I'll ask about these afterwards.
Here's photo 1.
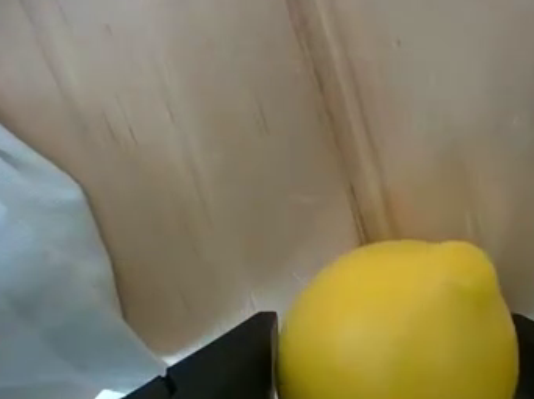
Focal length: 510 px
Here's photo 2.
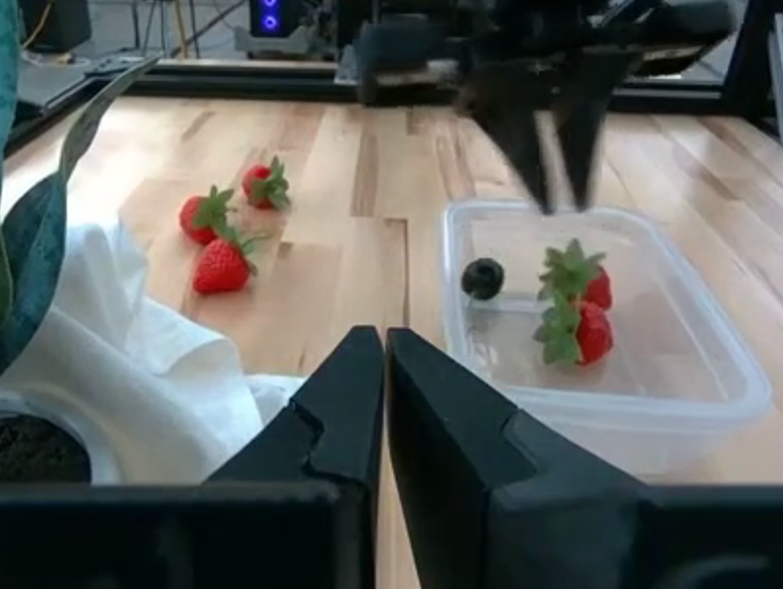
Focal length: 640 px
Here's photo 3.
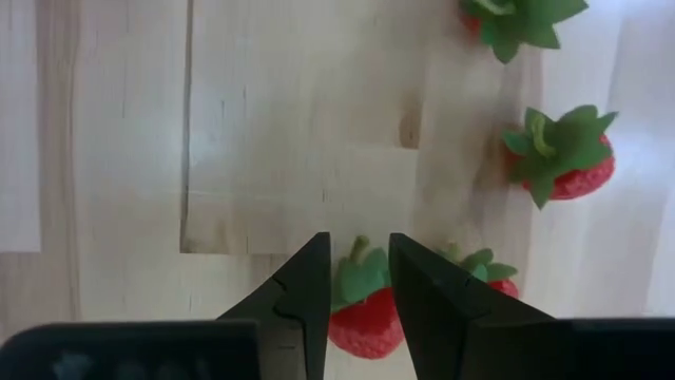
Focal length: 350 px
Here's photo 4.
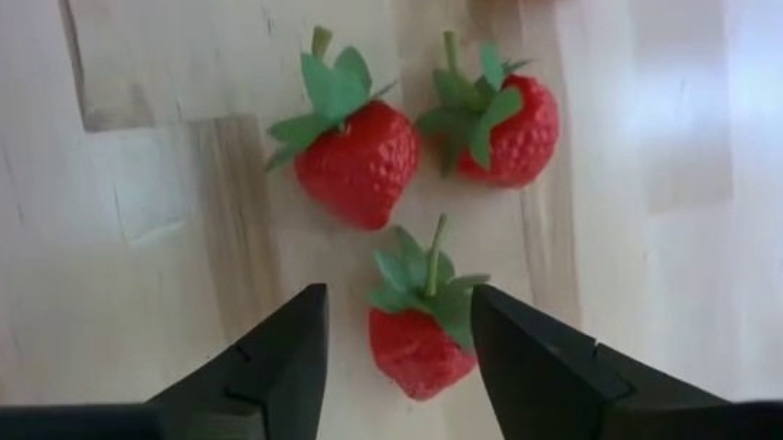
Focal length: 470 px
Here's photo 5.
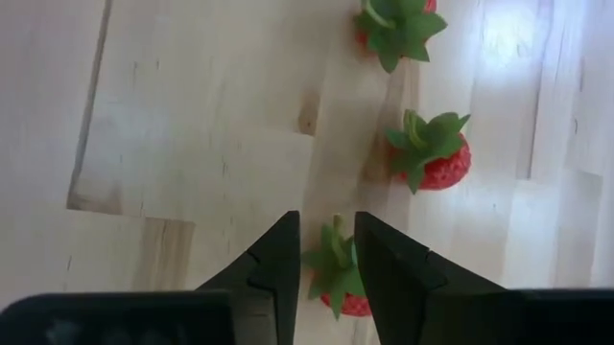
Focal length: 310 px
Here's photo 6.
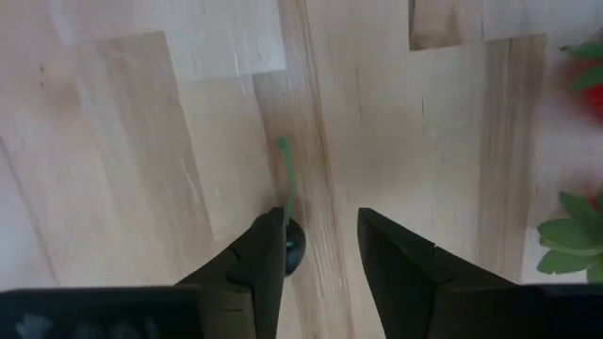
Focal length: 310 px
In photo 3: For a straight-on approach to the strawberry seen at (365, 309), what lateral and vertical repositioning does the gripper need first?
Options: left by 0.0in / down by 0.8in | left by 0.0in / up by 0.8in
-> left by 0.0in / down by 0.8in
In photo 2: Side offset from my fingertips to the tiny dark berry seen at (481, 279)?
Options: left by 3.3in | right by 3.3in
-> right by 3.3in
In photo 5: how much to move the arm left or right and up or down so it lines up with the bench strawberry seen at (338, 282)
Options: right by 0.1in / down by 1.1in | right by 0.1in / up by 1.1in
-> right by 0.1in / down by 1.1in
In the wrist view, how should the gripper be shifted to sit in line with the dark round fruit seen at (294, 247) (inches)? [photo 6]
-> Left by 0.5in / down by 0.7in.
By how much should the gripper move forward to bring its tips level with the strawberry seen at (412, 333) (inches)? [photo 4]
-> 0.5in.
